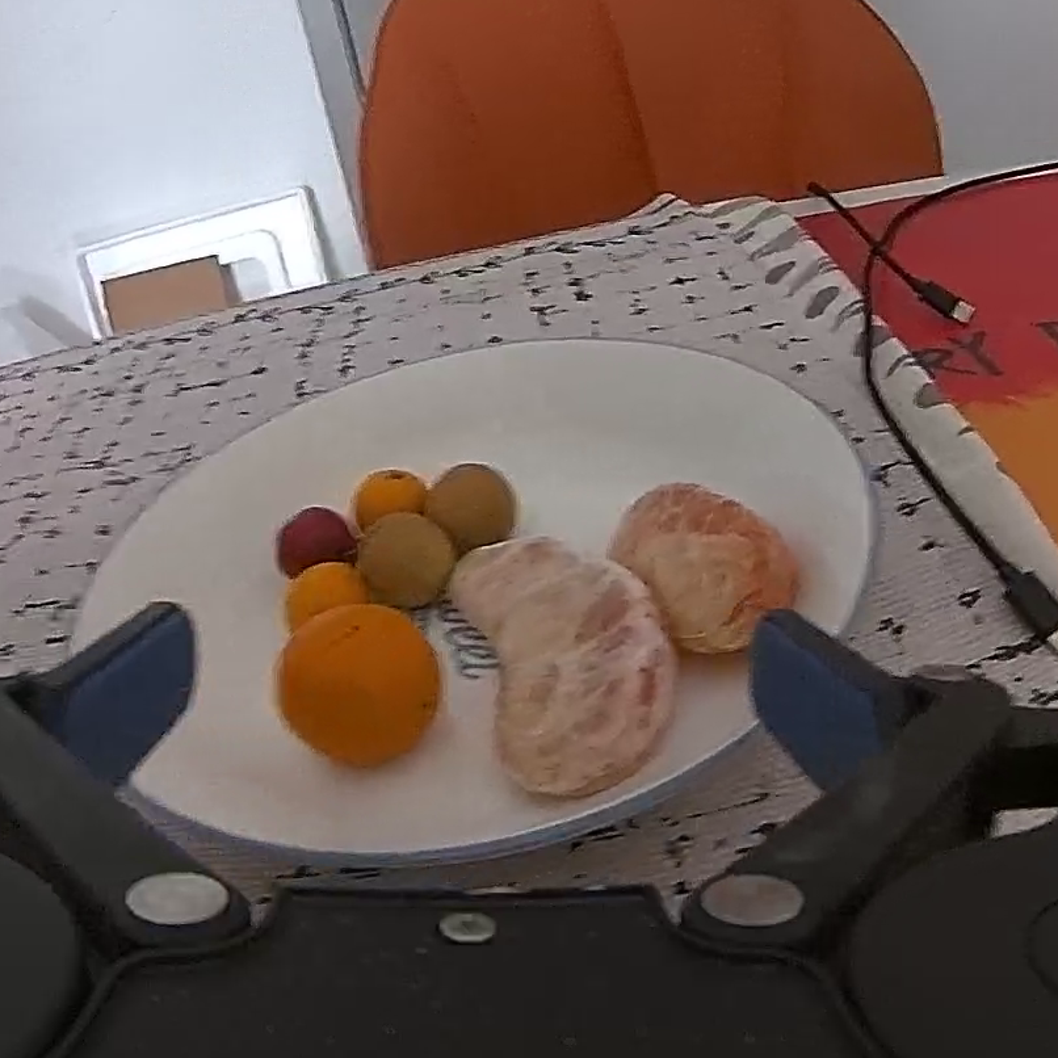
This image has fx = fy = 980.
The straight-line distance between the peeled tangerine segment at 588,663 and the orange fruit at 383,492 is 10 centimetres.
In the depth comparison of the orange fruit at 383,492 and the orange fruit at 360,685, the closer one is the orange fruit at 360,685.
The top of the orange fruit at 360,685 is 4 centimetres above the table.
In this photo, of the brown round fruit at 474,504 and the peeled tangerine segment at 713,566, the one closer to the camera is the peeled tangerine segment.
